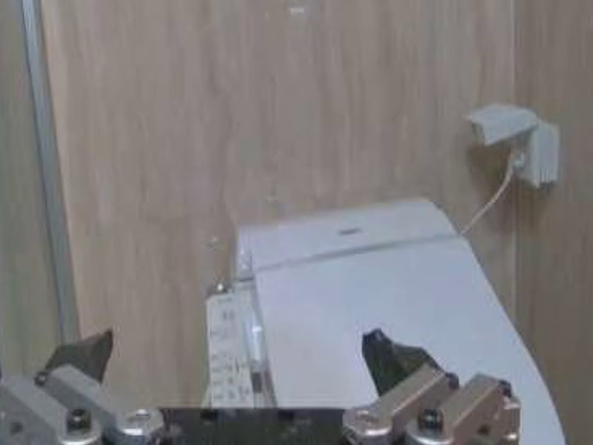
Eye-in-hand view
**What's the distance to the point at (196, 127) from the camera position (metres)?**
~1.152 metres

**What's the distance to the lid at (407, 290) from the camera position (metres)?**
~0.898 metres

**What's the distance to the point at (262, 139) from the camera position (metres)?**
~1.191 metres

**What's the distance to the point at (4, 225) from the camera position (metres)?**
~0.964 metres

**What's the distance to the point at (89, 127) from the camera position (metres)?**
~1.106 metres

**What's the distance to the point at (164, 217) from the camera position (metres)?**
~1.167 metres

